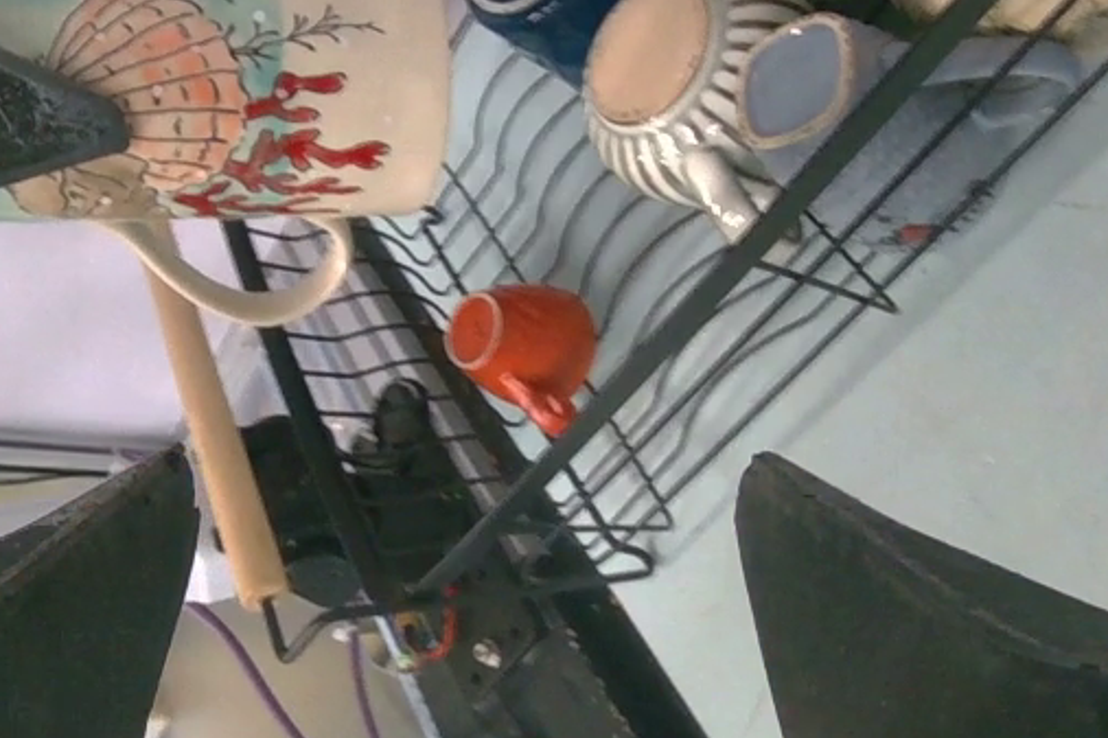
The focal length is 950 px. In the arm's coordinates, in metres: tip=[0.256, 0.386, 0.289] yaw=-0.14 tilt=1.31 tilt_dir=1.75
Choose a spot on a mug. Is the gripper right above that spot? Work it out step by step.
Mug: at (250, 29)
Spot straight below the gripper: (1072, 547)
Offset right in the image ≈ -0.085 m
Offset up in the image ≈ 0.124 m
Image right, in the arm's axes = (cos(yaw), sin(yaw)) = (cos(-0.14), sin(-0.14)) = (0.990, -0.140)
Image up, in the arm's axes = (-sin(yaw), cos(yaw)) = (0.140, 0.990)
Move = offset right × image right + offset up × image up = -0.085 × (0.990, -0.140) + 0.124 × (0.140, 0.990) = (-0.067, 0.135) m
Goal = tip + move = (0.256, 0.386) + (-0.067, 0.135) = (0.189, 0.521) m
Distance to move = √((-0.067)² + 0.135²) = 0.151 m
Lined up (within 0.02 m)? 0.151 ≥ 0.02, so no
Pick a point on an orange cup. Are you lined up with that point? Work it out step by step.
Orange cup: at (522, 331)
Spot straight below the gripper: (1072, 547)
Offset right in the image ≈ -0.196 m
Offset up in the image ≈ 0.109 m
Image right, in the arm's axes = (cos(yaw), sin(yaw)) = (cos(-0.14), sin(-0.14)) = (0.990, -0.140)
Image up, in the arm's axes = (-sin(yaw), cos(yaw)) = (0.140, 0.990)
Move = offset right × image right + offset up × image up = -0.196 × (0.990, -0.140) + 0.109 × (0.140, 0.990) = (-0.179, 0.135) m
Goal = tip + move = (0.256, 0.386) + (-0.179, 0.135) = (0.077, 0.521) m
Distance to move = √((-0.179)² + 0.135²) = 0.224 m
Lined up (within 0.02 m)? 0.224 ≥ 0.02, so no
